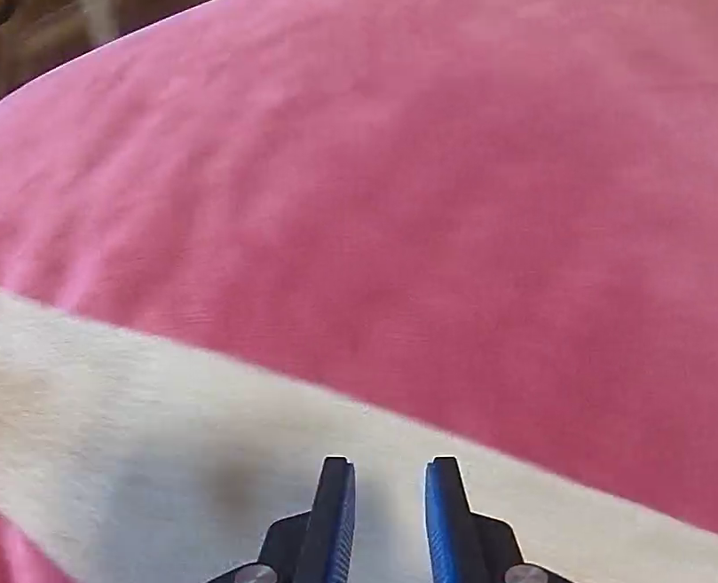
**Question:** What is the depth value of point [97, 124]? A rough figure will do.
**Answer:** ~25 cm.

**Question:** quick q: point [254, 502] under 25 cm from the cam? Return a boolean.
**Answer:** True

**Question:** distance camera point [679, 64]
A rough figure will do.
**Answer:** ~50 cm.

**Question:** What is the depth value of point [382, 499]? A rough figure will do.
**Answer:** ~18 cm.

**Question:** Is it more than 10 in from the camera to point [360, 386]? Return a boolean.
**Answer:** False

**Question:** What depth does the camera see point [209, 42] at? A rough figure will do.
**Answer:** ~30 cm.

